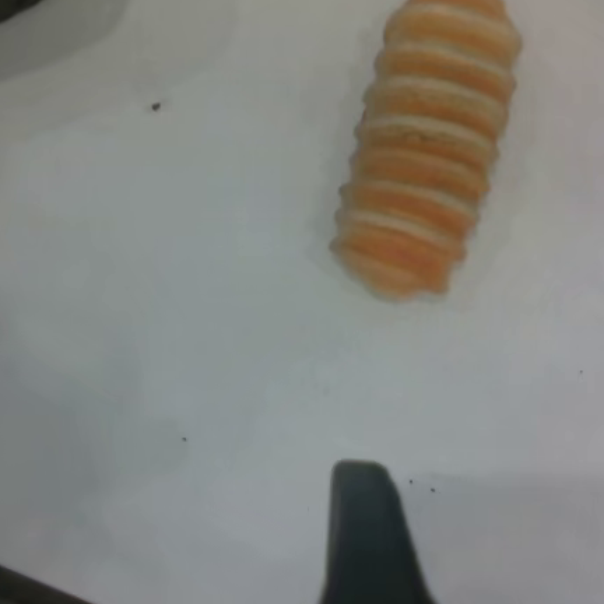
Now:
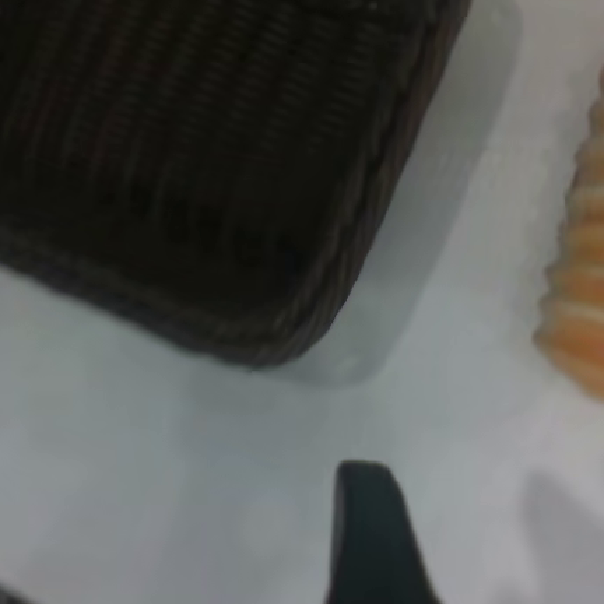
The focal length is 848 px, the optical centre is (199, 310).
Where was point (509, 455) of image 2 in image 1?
[309, 348]
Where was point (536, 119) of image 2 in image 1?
[332, 68]
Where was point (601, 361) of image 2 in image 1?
[383, 258]
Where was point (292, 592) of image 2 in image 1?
[121, 480]
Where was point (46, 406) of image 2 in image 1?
out of view
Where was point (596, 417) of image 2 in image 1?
[378, 314]
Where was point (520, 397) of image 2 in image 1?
[318, 300]
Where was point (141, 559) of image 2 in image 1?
out of view
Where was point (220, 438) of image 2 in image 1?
[54, 347]
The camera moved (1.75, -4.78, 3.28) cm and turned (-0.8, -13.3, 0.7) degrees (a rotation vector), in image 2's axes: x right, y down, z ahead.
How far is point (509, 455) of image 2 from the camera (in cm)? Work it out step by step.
In image 1: (309, 348)
Lens distortion: small
Corrected for the turn = (309, 348) rotated by (0.8, 13.3, -0.7) degrees = (520, 335)
Shift in y = 335 - 455 = -120 px
Pixels from centre = 335 - 310 = 25 px
Depth = (focal length * move down - pixels from centre * move ahead) / shift = (848 * (-4.78) - 25 * 3.28) / (-120) = (-4053.44 - 82) / (-120) = -4135.44 / (-120) = 34.5 cm
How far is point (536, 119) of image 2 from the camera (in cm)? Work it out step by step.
In image 1: (332, 68)
Lens distortion: small
Corrected for the turn = (332, 68) rotated by (0.8, 13.3, -0.7) degrees = (543, 35)
Shift in y = 35 - 119 = -84 px
Pixels from centre = 35 - 310 = -275 px
Depth = (focal length * move down - pixels from centre * move ahead) / shift = (848 * (-4.78) - (-275) * 3.28) / (-84) = (-4053.44 - (-902)) / (-84) = -3151.44 / (-84) = 37.5 cm
